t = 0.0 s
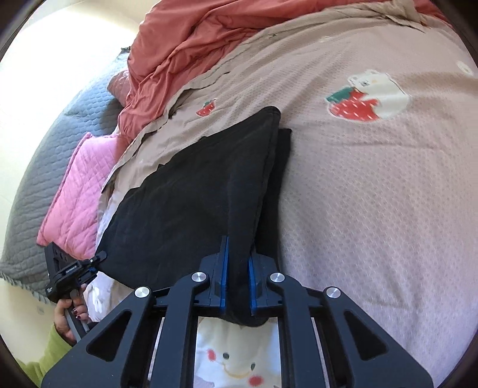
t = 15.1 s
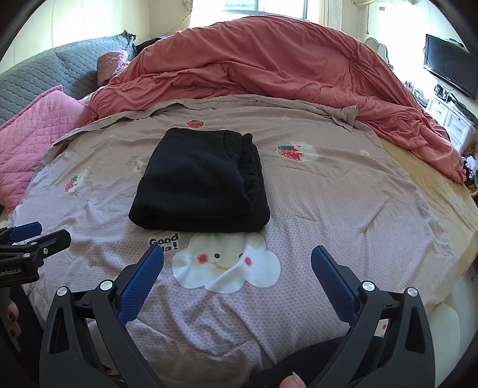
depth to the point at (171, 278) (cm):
20.7
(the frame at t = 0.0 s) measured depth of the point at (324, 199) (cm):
13.9
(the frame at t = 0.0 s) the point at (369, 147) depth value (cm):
12.5
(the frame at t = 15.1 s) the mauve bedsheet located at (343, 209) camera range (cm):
28.2
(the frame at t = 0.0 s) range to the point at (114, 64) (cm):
106.6
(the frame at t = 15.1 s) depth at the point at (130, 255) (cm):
22.5
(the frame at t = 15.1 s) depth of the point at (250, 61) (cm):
57.9
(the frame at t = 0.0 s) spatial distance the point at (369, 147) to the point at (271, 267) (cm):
13.1
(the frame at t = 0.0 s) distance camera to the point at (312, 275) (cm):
12.0
